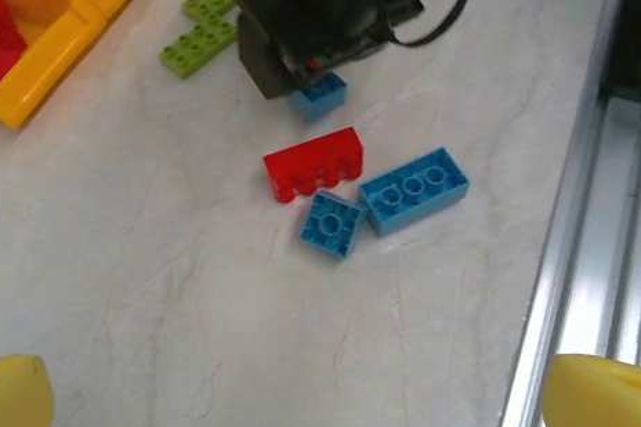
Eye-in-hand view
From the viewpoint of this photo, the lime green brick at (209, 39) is 0.442 m away.
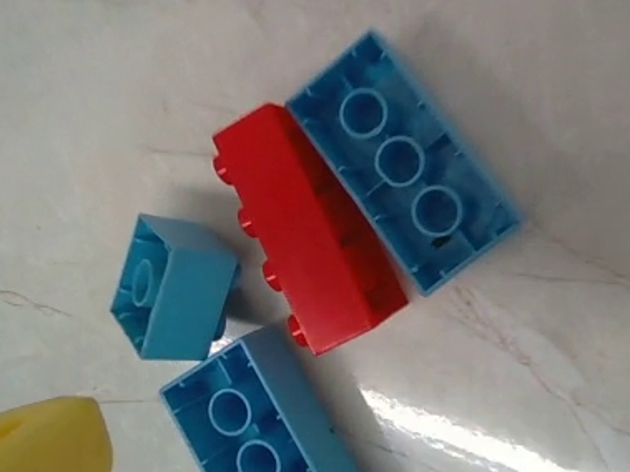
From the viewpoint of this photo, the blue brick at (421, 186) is 0.171 m away.
